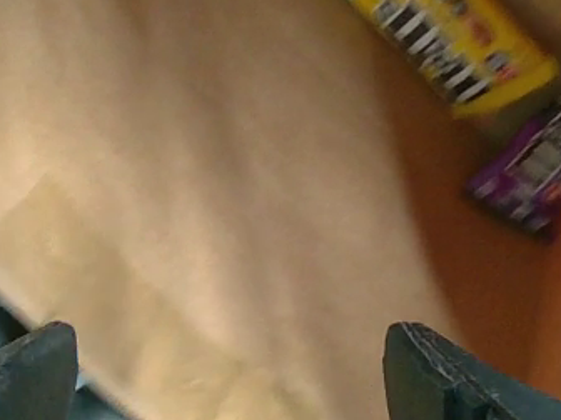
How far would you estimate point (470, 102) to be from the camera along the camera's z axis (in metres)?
0.376

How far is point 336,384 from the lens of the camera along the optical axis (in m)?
0.280

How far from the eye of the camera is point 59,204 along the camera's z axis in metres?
0.248

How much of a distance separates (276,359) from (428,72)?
18.8cm

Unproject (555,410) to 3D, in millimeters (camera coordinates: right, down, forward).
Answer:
(39, 28, 91)

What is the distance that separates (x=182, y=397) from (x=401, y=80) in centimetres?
21.5

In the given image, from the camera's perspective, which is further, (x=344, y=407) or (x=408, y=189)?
(x=408, y=189)

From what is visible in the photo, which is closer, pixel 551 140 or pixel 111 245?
pixel 111 245

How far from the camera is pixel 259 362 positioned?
0.919ft

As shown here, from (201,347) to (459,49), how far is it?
0.212 m

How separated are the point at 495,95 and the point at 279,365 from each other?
19.5 cm

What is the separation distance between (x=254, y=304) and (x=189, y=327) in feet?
0.111

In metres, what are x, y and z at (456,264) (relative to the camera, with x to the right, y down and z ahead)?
(0.092, 0.029, 0.346)

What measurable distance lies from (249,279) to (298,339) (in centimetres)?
3.5

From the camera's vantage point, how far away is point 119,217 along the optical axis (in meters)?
0.267

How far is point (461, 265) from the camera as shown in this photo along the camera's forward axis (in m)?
0.346

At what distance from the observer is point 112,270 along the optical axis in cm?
25.9

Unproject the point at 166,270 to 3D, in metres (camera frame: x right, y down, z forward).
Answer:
(-0.048, 0.026, 0.275)

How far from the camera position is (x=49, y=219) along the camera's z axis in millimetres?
243

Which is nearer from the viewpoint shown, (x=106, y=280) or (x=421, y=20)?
(x=106, y=280)

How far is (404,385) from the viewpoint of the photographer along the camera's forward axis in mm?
131
